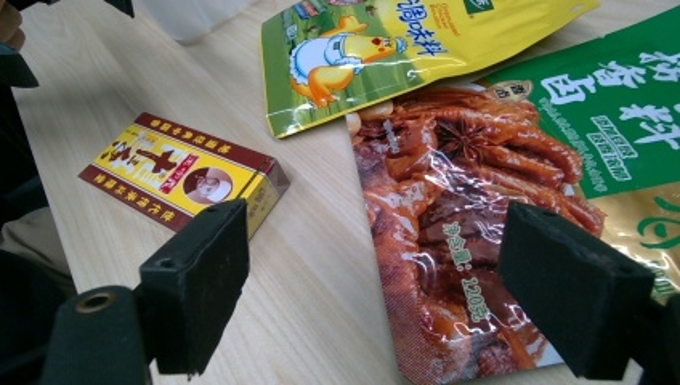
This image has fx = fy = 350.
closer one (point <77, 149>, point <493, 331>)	point <493, 331>
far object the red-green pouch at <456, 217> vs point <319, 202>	point <319, 202>
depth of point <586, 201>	0.151 m
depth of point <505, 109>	0.186 m
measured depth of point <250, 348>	0.158 m
